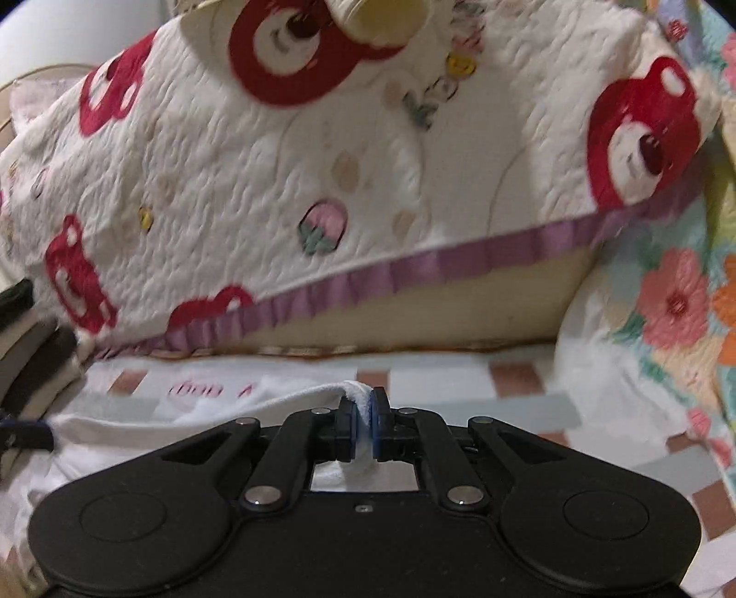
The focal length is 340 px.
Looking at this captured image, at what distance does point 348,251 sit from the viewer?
0.440 meters

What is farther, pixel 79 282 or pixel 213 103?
pixel 79 282

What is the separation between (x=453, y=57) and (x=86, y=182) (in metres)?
0.595

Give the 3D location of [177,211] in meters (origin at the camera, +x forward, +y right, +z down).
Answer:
(0.434, -0.269, -0.157)

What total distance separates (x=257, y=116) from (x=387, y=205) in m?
0.204

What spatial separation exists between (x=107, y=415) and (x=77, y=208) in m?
0.369

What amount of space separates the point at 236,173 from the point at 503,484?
0.453 meters

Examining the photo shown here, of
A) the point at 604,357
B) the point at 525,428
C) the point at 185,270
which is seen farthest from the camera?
the point at 185,270

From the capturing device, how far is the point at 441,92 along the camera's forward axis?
33.3 centimetres

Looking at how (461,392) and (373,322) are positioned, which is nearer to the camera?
(461,392)

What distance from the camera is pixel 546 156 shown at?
0.334m

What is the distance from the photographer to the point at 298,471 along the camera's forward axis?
0.065 m

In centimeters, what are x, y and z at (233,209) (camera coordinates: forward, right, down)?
(42.7, -17.5, -14.8)

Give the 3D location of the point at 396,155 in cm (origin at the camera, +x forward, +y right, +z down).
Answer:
(37.6, 4.0, -19.3)

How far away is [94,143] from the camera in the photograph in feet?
1.278

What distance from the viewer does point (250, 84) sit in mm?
348

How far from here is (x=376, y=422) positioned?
101mm

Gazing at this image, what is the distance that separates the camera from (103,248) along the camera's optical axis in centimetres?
46.5

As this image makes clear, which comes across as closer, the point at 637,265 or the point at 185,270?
the point at 637,265

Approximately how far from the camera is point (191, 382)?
0.486 metres

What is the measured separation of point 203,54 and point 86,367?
0.616 m

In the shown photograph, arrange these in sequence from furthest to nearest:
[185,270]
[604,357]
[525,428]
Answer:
[185,270] > [604,357] > [525,428]

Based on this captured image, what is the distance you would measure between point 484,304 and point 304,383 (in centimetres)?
27.1
